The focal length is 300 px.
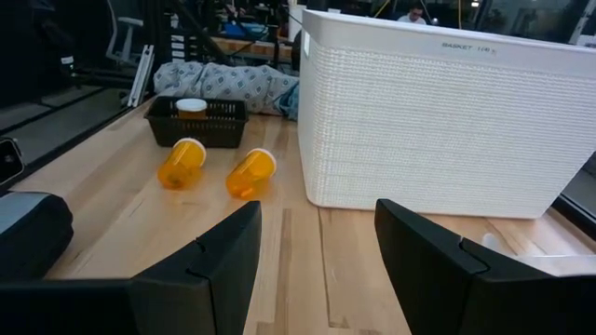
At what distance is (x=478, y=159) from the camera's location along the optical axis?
1.149 feet

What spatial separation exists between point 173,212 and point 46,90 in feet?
11.033

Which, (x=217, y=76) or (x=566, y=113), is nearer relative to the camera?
(x=566, y=113)

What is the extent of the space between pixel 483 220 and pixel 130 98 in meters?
0.679

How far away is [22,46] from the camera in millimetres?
2531

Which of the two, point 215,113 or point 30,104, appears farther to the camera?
point 30,104

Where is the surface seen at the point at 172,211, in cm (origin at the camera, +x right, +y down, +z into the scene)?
(-14.1, 5.1, 34.8)

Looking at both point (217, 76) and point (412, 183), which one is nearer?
point (412, 183)

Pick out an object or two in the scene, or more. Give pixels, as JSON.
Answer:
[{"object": "black mesh tray", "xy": [198, 125]}]

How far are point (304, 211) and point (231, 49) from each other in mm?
1503

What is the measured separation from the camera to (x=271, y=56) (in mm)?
1630

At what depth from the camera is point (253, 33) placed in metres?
1.765

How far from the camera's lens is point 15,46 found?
2.490 metres

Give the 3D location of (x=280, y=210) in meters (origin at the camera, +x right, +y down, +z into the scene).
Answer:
(-0.018, 0.054, 0.377)

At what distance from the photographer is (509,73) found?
0.970ft

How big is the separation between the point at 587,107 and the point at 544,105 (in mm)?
48

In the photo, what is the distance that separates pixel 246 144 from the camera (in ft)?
1.731

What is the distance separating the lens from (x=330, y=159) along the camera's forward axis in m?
0.347
